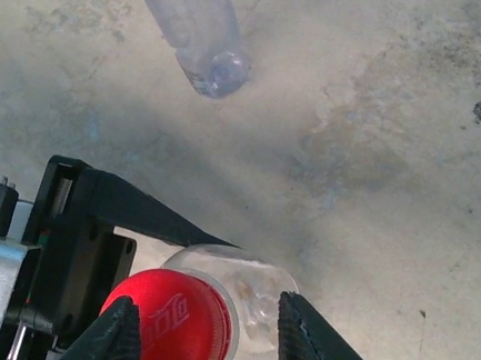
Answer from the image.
After a 15cm push forward along its pointing axis, is the end effector still shy of the bluish bottle? Write 1 for yes and 0 for no.

1

What's the range from the camera to the red cap? I need it in centimeters. Leave out the unit.

9.9

For the next grasp on the bluish bottle, shift left or shift right?

left

